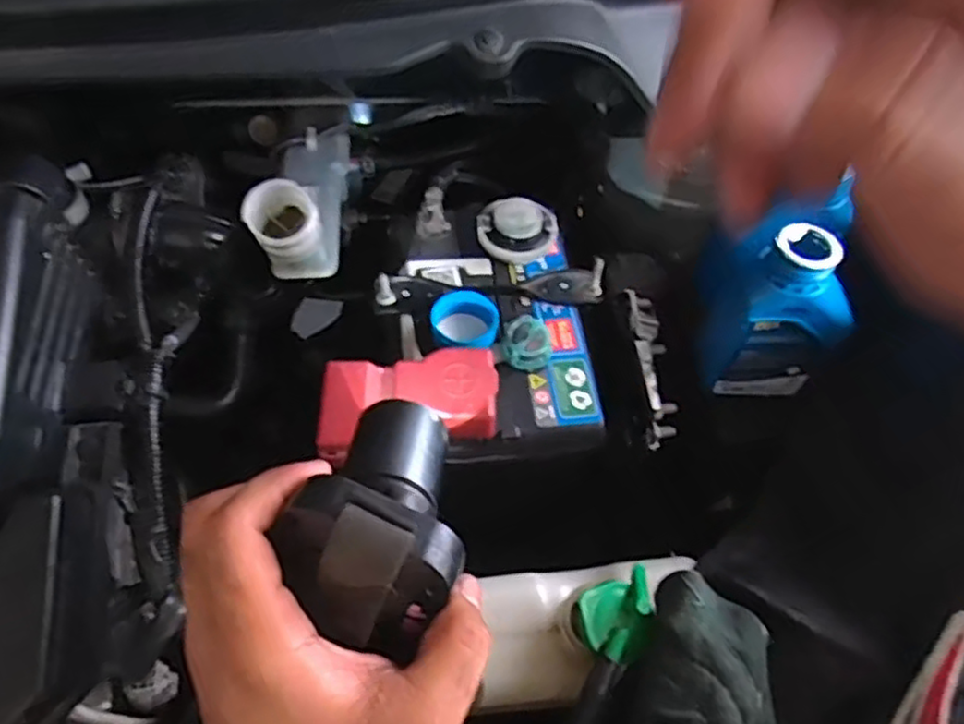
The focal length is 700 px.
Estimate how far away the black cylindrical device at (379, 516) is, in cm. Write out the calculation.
Edge pixels: (443, 423), (318, 633)
Physical size ~ 9.8 cm
Size in pixels = sqrt((443 - 318)**2 + (633 - 423)**2) = 244 px
Depth = focal length * physical size / size in pixels = 700 * 9.8 / 244 = 28.1 cm
